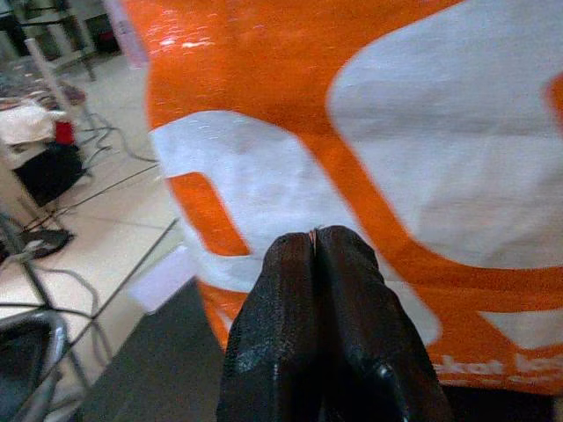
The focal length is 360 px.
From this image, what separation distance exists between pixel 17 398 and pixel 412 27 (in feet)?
1.966

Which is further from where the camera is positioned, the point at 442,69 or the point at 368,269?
the point at 442,69

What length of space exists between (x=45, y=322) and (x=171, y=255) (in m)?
0.288

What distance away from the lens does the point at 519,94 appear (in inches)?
4.58

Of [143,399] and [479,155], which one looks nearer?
[479,155]

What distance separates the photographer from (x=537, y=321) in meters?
0.175

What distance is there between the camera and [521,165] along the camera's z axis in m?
0.129

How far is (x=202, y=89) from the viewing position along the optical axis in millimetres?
166

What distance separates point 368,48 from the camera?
12.3 centimetres

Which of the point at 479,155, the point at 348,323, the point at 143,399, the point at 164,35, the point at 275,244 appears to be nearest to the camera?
the point at 348,323

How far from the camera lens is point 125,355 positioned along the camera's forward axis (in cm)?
33.2

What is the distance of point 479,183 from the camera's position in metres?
0.137

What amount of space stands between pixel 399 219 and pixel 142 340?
0.945 ft

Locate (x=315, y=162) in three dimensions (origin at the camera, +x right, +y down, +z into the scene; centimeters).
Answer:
(1.5, -2.1, 16.0)

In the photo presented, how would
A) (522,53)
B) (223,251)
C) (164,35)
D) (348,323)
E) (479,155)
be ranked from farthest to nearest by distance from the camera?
(223,251) > (164,35) > (479,155) > (522,53) > (348,323)

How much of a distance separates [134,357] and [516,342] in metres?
0.308

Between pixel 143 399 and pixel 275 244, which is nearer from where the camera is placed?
pixel 275 244

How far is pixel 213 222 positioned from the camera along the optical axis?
0.711 ft

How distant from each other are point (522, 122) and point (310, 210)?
93 mm

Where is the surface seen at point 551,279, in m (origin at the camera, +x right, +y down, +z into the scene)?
(0.121, 0.031, 0.157)

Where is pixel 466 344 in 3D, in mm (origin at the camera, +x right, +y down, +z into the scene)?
(104, 76, 197)

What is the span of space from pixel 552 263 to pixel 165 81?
19.8 centimetres

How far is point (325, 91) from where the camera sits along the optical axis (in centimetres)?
13.8
